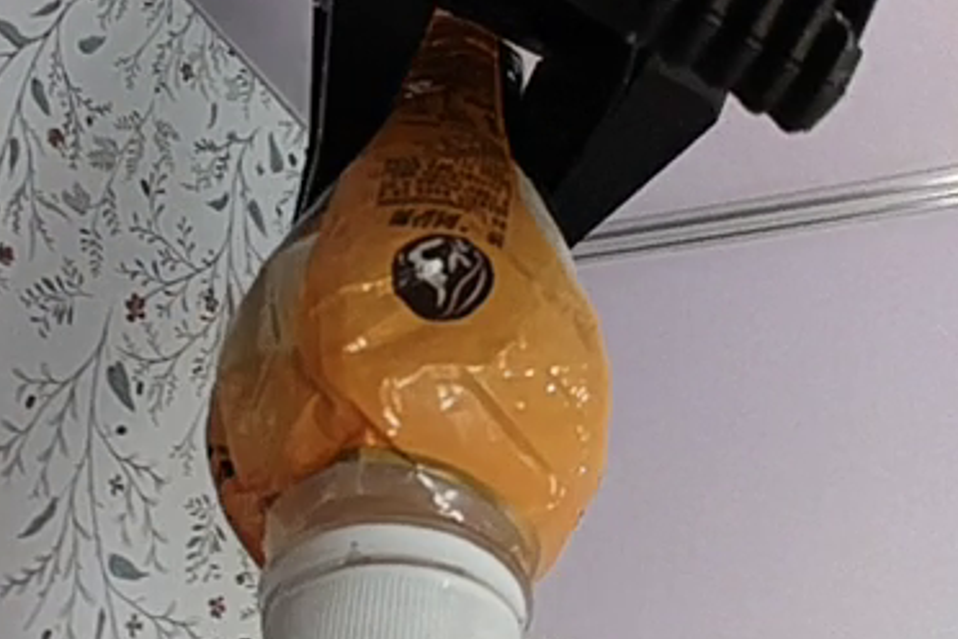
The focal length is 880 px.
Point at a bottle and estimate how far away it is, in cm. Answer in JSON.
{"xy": [413, 385], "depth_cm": 10.1}
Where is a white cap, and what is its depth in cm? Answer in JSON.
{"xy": [390, 622], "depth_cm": 8.2}
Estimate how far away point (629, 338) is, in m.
0.876
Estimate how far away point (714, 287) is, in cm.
85.9
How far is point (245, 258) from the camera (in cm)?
63.9
